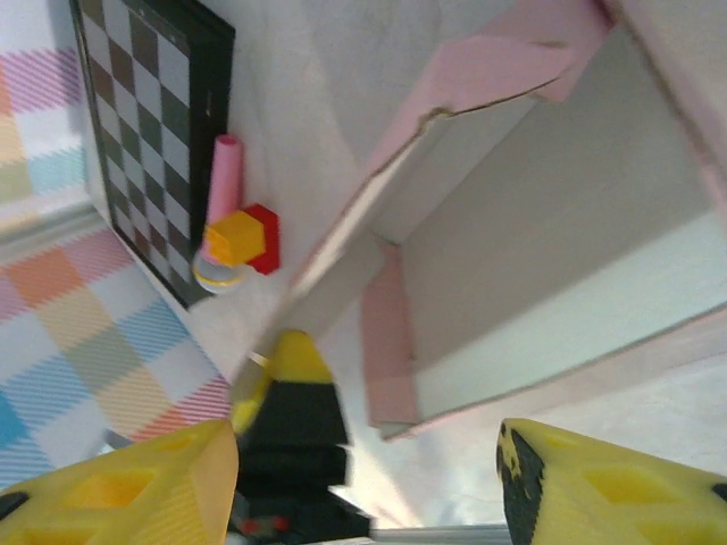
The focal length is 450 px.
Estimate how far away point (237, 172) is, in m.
0.41
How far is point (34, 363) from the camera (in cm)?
68.1
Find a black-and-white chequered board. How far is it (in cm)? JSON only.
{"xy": [160, 91], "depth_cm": 37.4}
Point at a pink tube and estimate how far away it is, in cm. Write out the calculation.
Location: (225, 186)
Edge pixels: (211, 179), (240, 182)
Size in the image = sqrt((240 - 211)**2 + (182 - 179)**2) = 29 px
True size ~ 2.5 cm
Distance = focal length * true size / size in the image = 450 * 2.5 / 29 = 38.8 cm
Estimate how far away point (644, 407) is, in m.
0.26
